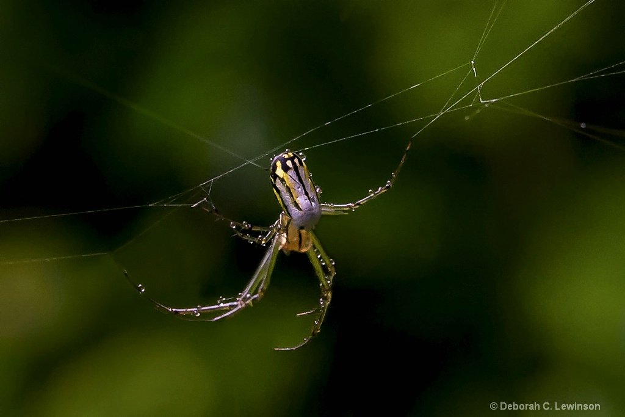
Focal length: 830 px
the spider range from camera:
2.1 in.
